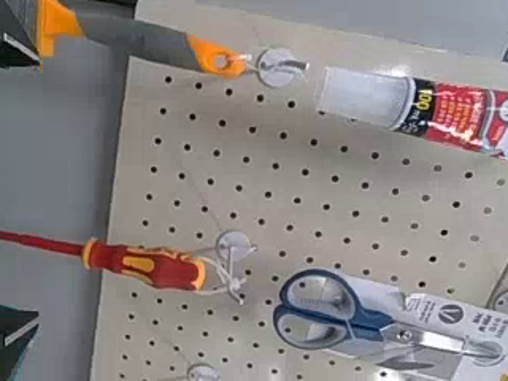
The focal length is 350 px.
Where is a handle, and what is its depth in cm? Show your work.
Pixel: (161, 265)
Opposite edges: (84, 258), (203, 273)
Size in pixels = √((203 - 84)² + (273 - 258)²) = 120 px
Physical size ≈ 9.5 cm
Depth = focal length · physical size / size in pixels = 350 · 9.5 / 120 = 27.7 cm
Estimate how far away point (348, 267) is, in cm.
34.7
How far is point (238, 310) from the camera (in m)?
0.373
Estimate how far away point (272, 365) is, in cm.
38.9
